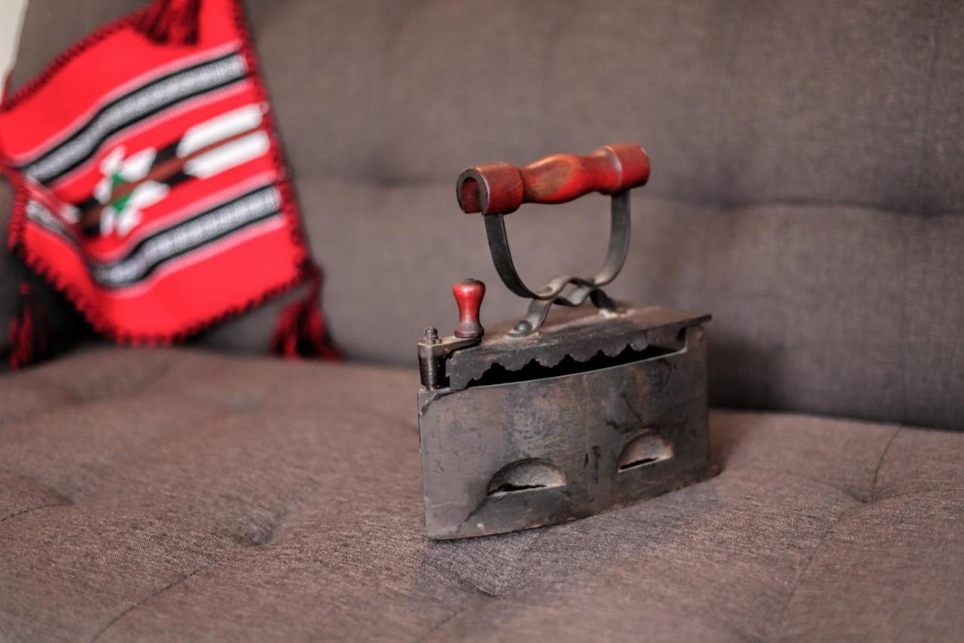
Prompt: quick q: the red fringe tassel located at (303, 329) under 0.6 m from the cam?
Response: no

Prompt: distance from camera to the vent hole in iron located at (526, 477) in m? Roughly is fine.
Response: ~0.82 m

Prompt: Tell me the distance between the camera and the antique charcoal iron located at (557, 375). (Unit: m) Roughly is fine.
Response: ~0.82 m

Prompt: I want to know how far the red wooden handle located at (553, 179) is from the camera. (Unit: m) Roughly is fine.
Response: ~0.84 m

